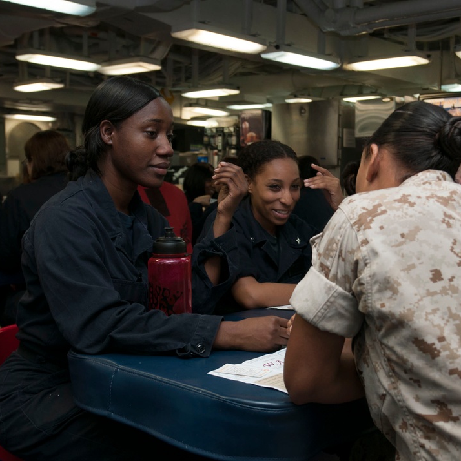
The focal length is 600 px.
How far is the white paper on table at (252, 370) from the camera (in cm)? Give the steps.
Edge pixels: (207, 373), (283, 371)
True size ~ 19.1 cm
Apparent size = sqrt((283 - 207)**2 + (373 - 371)**2) = 76 px
Distance = focal length * true size / apparent size = 600 * 19.1 / 76 = 150.8 cm
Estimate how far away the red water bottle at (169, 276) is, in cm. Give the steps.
Edge pixels: (168, 227), (170, 315)
True size ~ 27.2 cm
Apparent size = sqrt((170 - 168)**2 + (315 - 227)**2) = 88 px
Distance = focal length * true size / apparent size = 600 * 27.2 / 88 = 185.5 cm
